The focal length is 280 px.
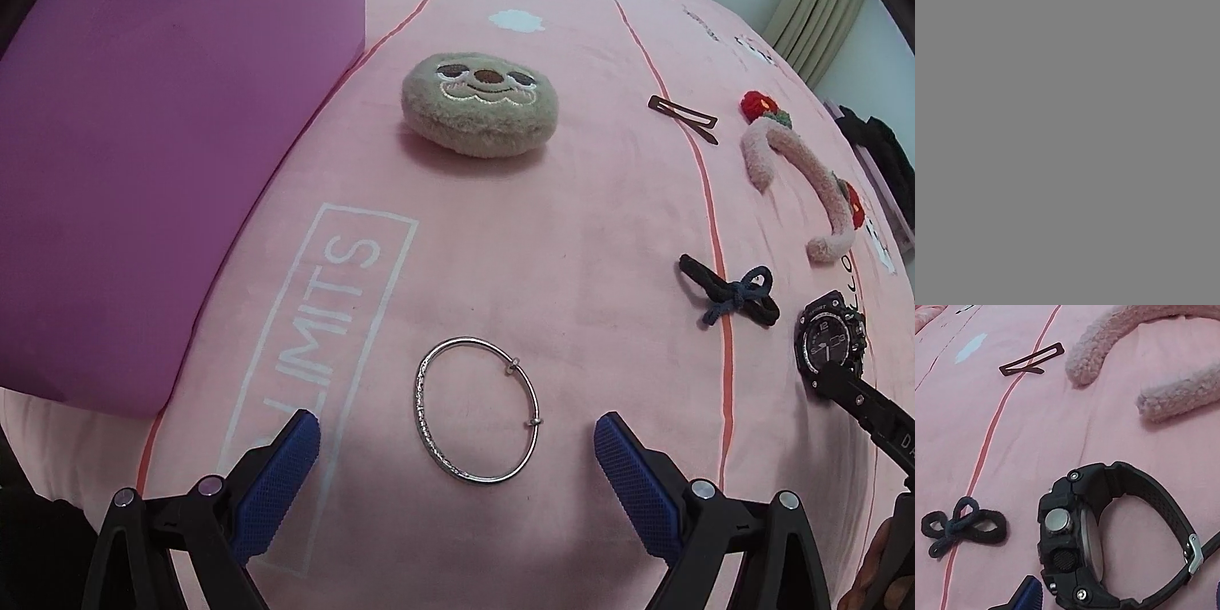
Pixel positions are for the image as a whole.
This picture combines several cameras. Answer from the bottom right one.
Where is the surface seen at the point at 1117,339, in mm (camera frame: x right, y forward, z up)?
(39, 231, 107)

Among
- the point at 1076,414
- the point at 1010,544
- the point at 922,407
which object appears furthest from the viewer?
the point at 922,407

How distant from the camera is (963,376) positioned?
0.333 metres

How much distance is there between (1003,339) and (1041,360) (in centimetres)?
12.9

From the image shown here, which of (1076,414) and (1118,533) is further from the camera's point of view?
(1076,414)

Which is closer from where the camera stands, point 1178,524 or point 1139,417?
point 1178,524

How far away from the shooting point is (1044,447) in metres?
0.186

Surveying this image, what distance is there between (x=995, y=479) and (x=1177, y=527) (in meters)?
0.126

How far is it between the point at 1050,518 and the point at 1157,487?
0.048 metres

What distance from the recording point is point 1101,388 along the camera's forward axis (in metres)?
0.199

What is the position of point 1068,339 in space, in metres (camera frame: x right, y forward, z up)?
(-0.005, 0.274, 0.123)

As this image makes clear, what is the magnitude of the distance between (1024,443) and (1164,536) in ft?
0.387

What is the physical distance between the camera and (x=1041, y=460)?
0.593ft

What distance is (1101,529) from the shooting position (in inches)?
5.40

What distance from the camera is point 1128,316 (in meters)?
0.229

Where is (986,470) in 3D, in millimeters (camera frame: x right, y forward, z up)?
(-60, 199, -7)

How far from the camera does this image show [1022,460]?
18.8cm

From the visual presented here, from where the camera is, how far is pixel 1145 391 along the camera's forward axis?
0.151 metres

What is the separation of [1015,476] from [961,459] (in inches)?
2.71

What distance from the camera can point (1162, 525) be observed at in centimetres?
12.5

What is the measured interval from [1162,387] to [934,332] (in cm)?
75.7

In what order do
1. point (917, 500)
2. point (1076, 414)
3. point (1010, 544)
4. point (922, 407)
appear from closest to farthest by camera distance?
point (1010, 544)
point (1076, 414)
point (917, 500)
point (922, 407)

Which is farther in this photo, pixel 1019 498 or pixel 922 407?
pixel 922 407
